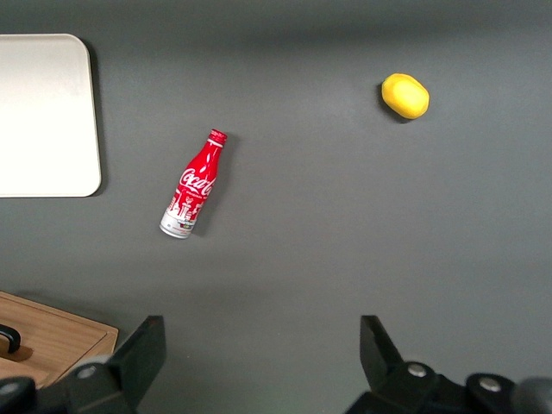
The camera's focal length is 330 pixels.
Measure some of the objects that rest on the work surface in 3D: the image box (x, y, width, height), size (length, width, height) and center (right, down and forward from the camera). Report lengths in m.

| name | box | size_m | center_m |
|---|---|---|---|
| red coca-cola bottle | [160, 129, 67, 110] | [0.188, 0.050, 0.051] | [-0.129, -0.037, 0.551] |

